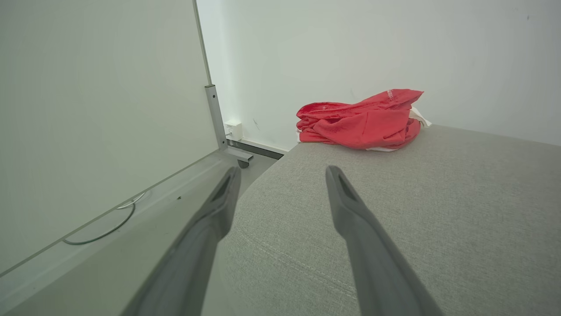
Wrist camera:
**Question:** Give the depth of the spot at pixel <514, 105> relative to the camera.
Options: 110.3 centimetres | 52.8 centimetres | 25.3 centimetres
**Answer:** 52.8 centimetres

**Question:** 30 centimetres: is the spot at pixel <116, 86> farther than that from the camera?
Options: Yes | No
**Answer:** Yes

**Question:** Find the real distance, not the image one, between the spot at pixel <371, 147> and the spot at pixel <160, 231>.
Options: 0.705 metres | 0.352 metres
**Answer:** 0.705 metres

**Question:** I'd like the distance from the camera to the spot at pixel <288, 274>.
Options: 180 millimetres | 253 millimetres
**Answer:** 253 millimetres

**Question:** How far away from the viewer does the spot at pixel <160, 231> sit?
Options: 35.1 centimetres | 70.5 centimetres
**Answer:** 70.5 centimetres

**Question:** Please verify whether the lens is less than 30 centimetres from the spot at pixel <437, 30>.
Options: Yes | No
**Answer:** No

